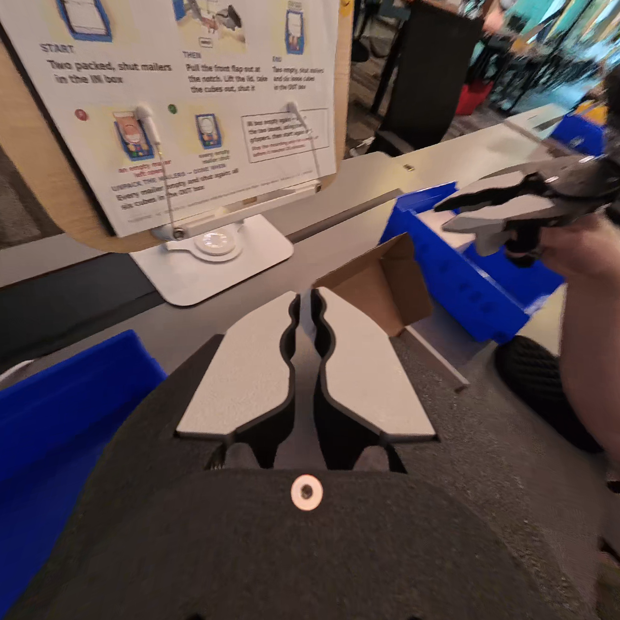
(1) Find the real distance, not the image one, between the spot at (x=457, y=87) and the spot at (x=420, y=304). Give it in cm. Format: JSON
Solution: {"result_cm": 156.2}
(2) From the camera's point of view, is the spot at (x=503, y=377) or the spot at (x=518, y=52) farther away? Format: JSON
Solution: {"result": "spot at (x=518, y=52)"}
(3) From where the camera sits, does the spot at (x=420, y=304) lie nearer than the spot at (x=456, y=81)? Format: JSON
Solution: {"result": true}
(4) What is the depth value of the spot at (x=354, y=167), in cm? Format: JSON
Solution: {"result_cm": 70.2}
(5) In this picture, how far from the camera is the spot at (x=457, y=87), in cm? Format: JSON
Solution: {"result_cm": 128.3}
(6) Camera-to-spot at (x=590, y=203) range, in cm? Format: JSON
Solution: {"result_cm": 23.8}
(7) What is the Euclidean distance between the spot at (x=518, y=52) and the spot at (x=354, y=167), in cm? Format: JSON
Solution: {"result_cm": 499.5}
